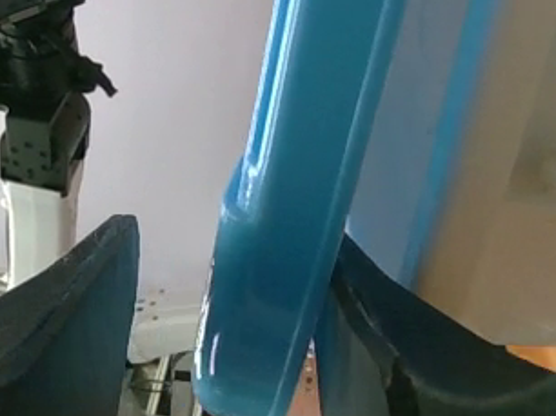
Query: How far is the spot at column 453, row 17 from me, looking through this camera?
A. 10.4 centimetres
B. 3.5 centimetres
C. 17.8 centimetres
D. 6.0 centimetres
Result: A
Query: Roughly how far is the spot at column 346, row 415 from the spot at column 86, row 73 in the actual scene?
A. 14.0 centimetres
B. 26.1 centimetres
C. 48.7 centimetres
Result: C
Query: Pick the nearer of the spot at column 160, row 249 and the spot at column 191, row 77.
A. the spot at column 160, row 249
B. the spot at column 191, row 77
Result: B
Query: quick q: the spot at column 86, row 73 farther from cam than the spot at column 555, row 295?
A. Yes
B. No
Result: A
